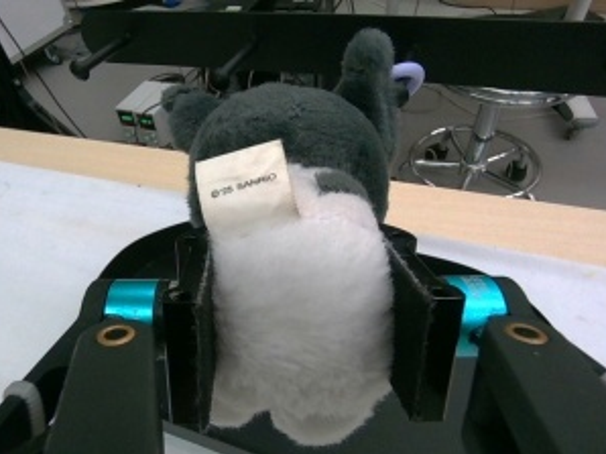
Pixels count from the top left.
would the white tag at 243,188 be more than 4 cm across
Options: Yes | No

No

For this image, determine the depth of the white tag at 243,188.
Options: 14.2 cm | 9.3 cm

9.3 cm

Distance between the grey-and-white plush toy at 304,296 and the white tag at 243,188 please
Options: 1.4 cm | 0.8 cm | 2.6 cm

2.6 cm

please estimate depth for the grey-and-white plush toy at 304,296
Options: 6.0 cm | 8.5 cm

8.5 cm

